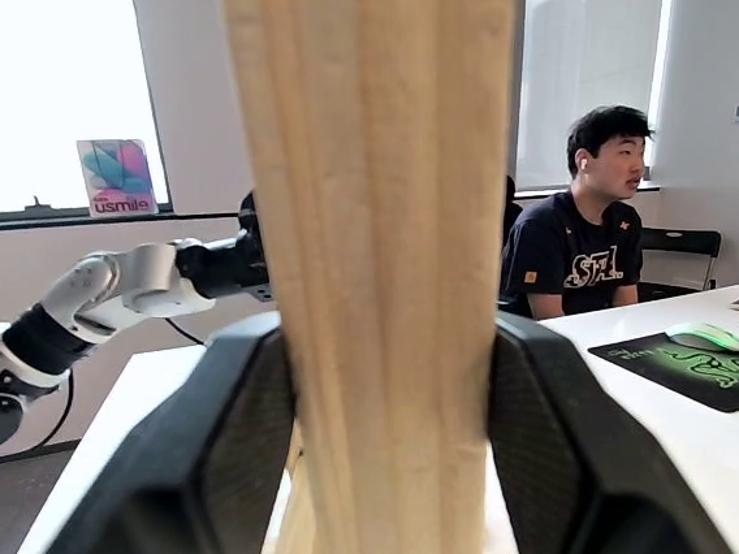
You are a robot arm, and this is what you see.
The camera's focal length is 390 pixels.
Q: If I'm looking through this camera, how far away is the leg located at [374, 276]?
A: approximately 2.9 inches
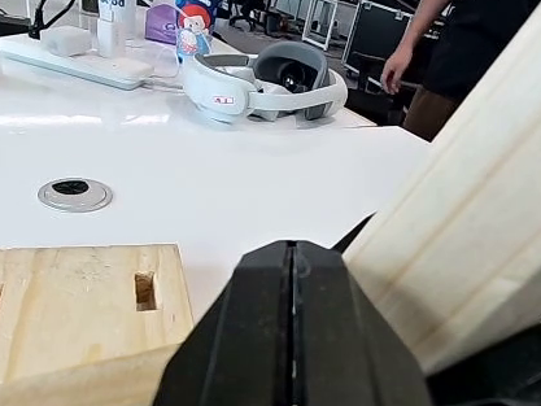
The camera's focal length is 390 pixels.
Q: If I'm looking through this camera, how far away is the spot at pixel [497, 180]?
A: approximately 3.1 inches
